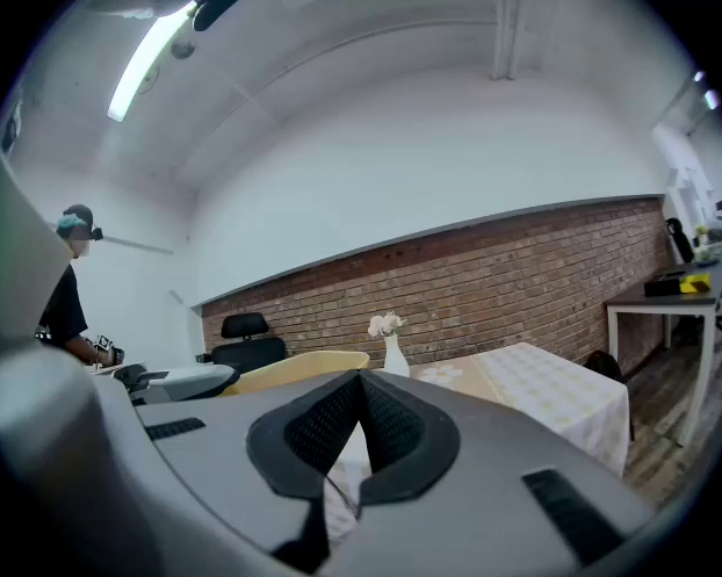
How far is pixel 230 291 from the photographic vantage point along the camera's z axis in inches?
54.76

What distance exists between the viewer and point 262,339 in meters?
1.218

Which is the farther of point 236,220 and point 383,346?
point 236,220

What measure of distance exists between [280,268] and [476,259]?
50.50 inches

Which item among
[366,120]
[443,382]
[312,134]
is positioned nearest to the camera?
[443,382]

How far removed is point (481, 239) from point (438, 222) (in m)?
0.311

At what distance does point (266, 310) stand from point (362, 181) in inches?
49.44

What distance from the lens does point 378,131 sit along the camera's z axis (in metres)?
1.009

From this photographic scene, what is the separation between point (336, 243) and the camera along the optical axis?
105.0 centimetres

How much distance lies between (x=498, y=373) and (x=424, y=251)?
0.747m

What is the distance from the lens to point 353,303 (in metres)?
1.141

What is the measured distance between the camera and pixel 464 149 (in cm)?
82.3

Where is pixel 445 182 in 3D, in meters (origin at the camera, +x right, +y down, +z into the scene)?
(0.487, -0.605, 0.861)

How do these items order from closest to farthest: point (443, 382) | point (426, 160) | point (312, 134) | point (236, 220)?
point (443, 382), point (426, 160), point (312, 134), point (236, 220)

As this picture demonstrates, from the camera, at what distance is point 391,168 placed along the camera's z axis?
965 mm

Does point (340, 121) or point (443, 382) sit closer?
point (443, 382)

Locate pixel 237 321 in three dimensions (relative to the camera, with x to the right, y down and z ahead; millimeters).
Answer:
(-935, 252, 1158)

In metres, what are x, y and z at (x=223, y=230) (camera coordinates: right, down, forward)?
(-1.423, -0.594, 1.481)

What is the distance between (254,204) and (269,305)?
918 millimetres

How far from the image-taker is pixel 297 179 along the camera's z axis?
1.194m

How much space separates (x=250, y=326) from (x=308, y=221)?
903 mm

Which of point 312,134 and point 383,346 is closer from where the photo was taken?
point 383,346

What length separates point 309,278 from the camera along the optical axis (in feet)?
4.147
